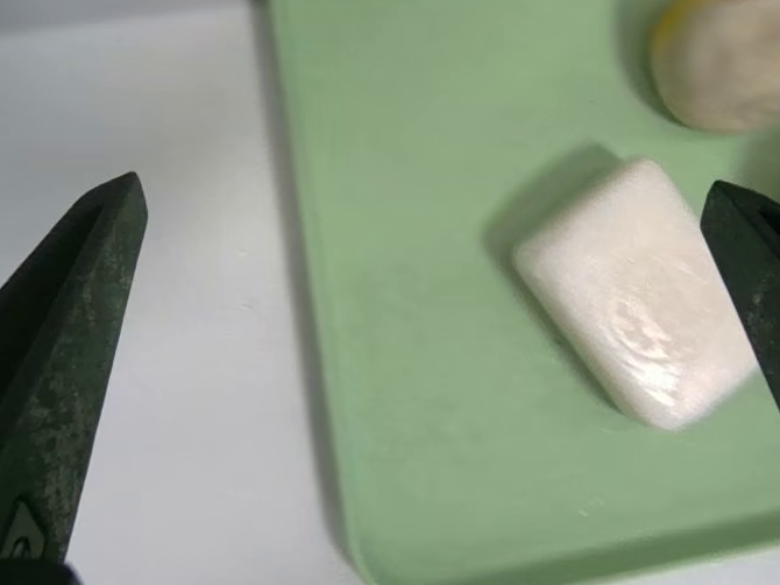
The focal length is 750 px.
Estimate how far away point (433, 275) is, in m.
0.28
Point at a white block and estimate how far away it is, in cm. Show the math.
Pixel: (615, 267)
Edges: (576, 201), (723, 400)
Size in the image = √((723 - 576)² + (400 - 201)²) = 247 px
True size ≈ 8.7 cm
Depth = focal length · true size / size in the image = 750 · 8.7 / 247 = 26.4 cm
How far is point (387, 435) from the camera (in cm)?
27.2
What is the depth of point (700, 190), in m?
0.29
